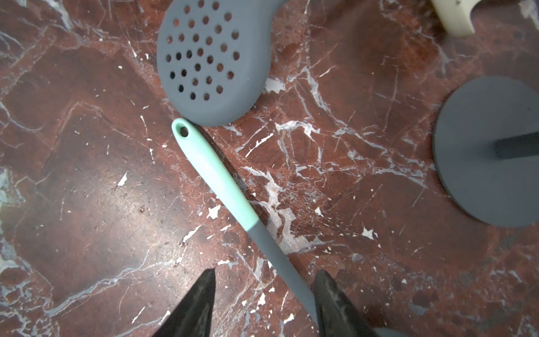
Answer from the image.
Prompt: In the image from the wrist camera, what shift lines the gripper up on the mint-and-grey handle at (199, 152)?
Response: 5.5 cm left / 2.9 cm up

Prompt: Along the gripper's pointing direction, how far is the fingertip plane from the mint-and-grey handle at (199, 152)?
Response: 8.5 cm

